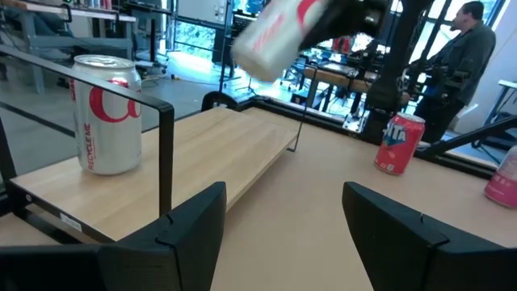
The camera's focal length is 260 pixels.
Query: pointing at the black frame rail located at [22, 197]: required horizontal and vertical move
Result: Move 261 mm left and 86 mm down to align with the black frame rail located at [22, 197].
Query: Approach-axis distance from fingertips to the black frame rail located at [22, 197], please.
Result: About 140 mm, forward only.
